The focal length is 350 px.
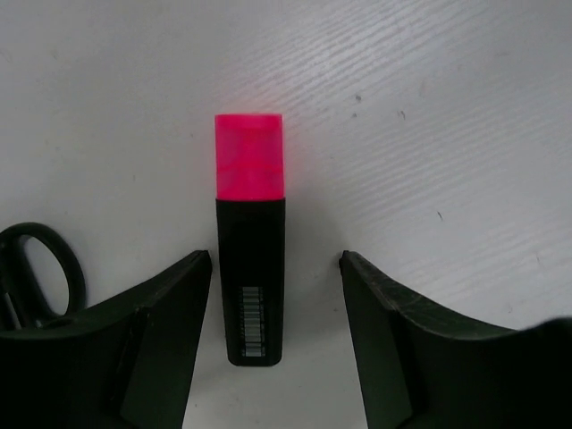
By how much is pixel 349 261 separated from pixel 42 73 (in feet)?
0.478

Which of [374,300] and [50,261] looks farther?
[50,261]

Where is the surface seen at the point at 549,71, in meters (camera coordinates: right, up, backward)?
(0.101, 0.057, -0.133)

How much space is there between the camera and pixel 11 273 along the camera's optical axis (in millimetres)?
151

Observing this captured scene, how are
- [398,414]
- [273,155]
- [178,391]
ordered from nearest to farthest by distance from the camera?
[398,414] < [178,391] < [273,155]

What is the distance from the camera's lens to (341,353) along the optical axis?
15.8 centimetres

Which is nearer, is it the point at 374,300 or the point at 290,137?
the point at 374,300

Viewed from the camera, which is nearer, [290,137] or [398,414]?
[398,414]

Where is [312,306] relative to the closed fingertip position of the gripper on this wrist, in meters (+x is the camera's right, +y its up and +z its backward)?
(0.016, -0.022, -0.005)

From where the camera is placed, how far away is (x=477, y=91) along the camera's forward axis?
0.446 ft

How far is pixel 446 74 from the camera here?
5.33 inches

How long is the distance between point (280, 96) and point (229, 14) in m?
0.037

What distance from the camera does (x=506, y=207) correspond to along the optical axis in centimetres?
14.3

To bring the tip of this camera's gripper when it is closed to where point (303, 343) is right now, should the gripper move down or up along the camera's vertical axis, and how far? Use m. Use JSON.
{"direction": "down", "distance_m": 0.040}

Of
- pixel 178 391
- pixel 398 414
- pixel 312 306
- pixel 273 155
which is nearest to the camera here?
pixel 398 414

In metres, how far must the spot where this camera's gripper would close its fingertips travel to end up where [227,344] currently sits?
0.043

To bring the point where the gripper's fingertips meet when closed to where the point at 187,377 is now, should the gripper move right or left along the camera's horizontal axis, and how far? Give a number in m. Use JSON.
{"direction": "left", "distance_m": 0.028}

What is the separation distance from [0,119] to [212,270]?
110 mm

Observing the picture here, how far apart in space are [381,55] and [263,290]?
0.340ft

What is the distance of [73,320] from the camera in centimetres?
7.7

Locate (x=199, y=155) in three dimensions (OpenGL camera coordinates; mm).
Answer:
(-37, 27, -146)

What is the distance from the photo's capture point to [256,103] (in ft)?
0.462

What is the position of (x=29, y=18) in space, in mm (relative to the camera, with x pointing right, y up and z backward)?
(-104, 81, -139)

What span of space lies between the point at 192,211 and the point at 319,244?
5.6cm

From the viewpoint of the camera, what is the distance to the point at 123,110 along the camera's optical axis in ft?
0.472

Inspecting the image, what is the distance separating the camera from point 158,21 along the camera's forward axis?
0.137 metres

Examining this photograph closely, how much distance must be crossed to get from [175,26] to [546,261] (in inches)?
7.11
